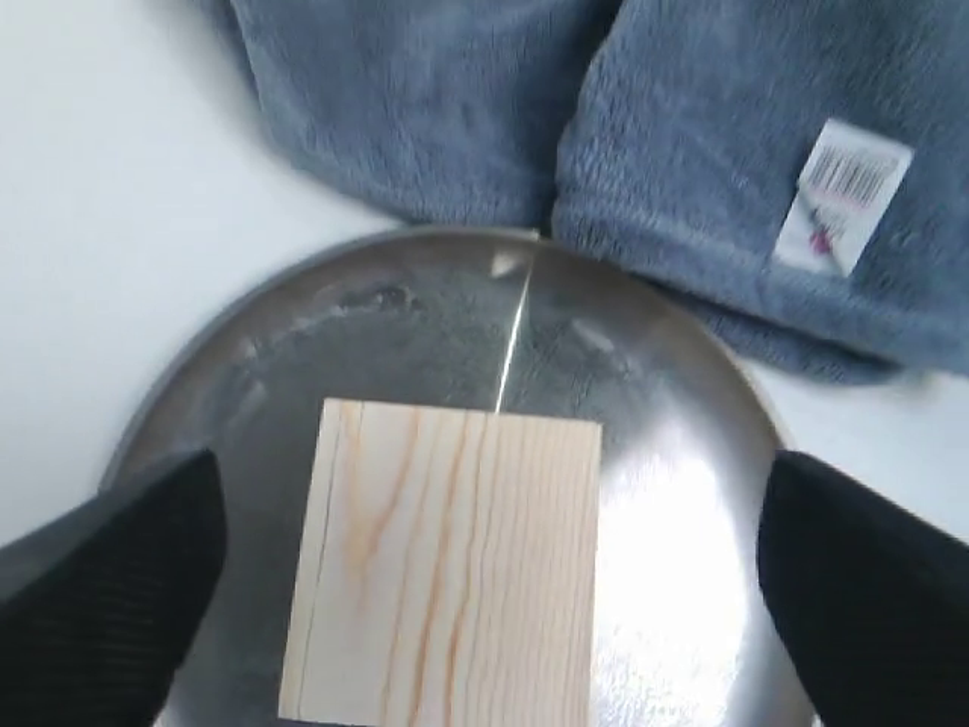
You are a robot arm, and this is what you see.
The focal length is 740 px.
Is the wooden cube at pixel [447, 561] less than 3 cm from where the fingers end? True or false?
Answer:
False.
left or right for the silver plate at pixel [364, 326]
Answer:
Left.
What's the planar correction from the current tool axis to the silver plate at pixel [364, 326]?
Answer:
Left 4.6 cm; down 2.5 cm.
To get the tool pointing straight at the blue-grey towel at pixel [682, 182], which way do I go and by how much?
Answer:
Right 6.8 cm; up 3.3 cm.
